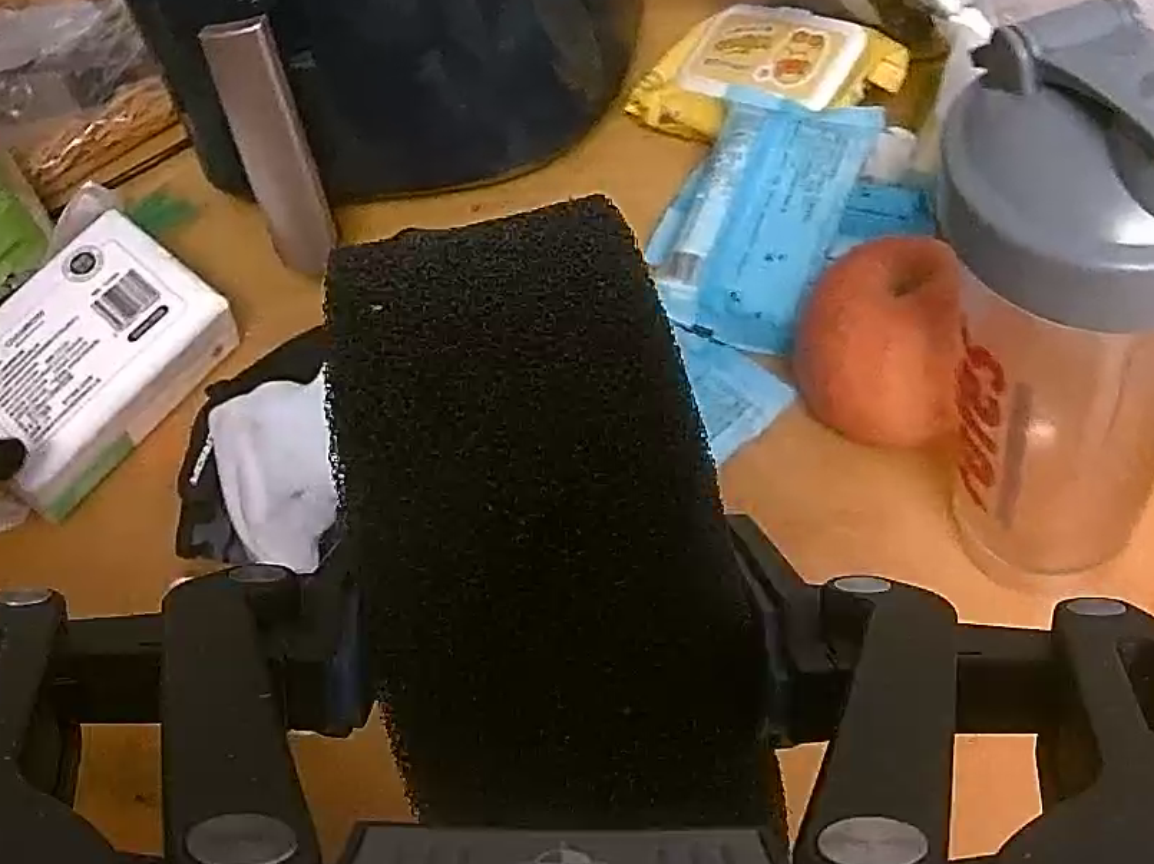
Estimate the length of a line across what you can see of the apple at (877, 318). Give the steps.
Physical size ≈ 7.4 cm
Edge pixels: (869, 447), (883, 239)
Size in pixels = √((883 − 869)² + (447 − 239)²) = 208 px
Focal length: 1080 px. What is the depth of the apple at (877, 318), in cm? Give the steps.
Distance = focal length × physical size ÷ size in pixels = 1080 × 7.4 ÷ 208 = 38.4 cm
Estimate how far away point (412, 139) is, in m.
0.509
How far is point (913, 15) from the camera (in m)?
0.511
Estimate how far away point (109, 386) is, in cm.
43.8
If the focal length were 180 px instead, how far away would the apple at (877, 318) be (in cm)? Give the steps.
Distance = focal length × physical size ÷ size in pixels = 180 × 7.4 ÷ 208 = 6.4 cm
